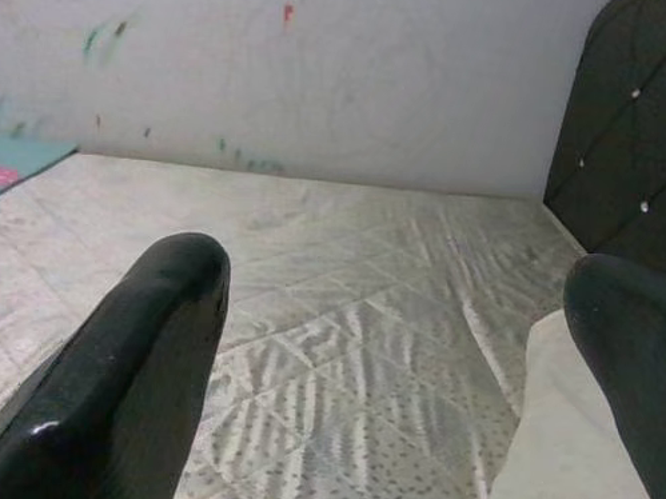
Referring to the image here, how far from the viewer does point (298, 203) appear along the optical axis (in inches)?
46.22

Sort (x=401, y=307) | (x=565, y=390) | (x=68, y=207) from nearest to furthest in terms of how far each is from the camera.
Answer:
1. (x=565, y=390)
2. (x=401, y=307)
3. (x=68, y=207)

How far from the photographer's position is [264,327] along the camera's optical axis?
779 millimetres

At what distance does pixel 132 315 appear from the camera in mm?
74

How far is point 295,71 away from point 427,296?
2.080 feet

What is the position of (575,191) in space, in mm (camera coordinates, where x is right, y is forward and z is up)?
(527, 1146, 127)

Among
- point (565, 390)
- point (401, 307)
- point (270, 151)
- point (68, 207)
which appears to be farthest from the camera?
point (270, 151)

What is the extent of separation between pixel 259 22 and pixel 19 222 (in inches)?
24.69

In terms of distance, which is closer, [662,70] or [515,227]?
[662,70]

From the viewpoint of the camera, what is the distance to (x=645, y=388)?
76 mm

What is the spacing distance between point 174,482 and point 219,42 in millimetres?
1253

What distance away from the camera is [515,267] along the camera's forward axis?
1.01 metres

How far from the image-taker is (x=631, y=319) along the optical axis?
0.261 ft

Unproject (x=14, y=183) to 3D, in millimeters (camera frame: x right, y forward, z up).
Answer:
(-625, 1109, 131)

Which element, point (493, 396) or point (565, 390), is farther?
point (493, 396)

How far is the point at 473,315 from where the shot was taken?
33.69 inches

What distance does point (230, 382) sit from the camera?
673mm

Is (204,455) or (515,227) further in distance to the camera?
(515,227)

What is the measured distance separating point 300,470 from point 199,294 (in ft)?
1.73

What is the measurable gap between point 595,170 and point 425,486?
78.6cm

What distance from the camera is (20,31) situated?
1.22 m

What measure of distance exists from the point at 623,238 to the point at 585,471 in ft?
2.15

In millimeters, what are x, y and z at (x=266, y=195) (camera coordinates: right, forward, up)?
(-142, 1195, 119)
